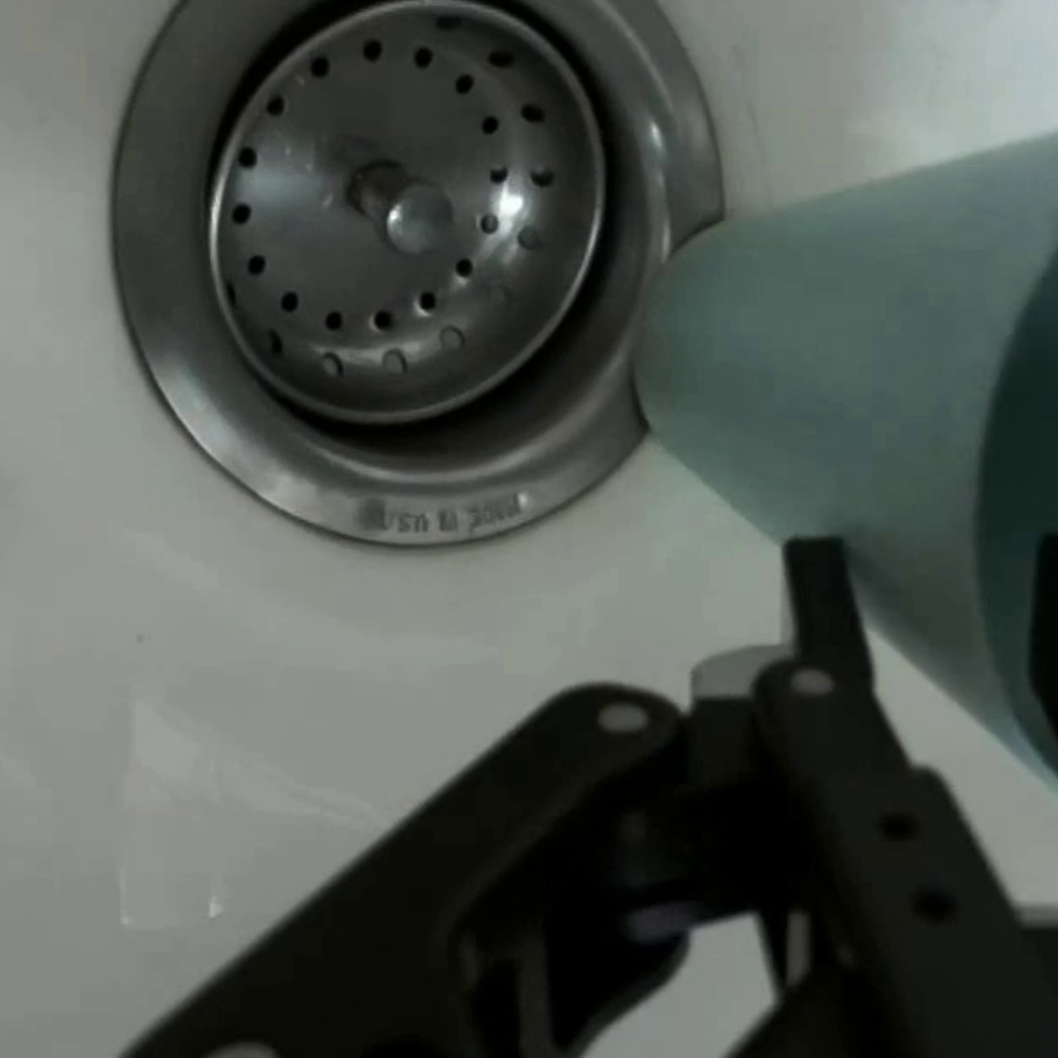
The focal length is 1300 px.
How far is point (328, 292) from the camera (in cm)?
22.7
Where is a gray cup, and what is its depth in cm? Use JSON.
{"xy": [887, 349], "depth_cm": 15.3}
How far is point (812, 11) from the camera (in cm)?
25.5
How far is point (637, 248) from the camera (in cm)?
25.2
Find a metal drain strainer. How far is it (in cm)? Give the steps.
Position in the image: (407, 172)
Edge pixels: (346, 18), (473, 399)
Apparent size = √((473 − 346)² + (399 − 18)²) = 402 px
Real size ≈ 7.2 cm
Depth = focal length × real size ÷ apparent size = 1300 × 7.2 ÷ 402 = 23.3 cm
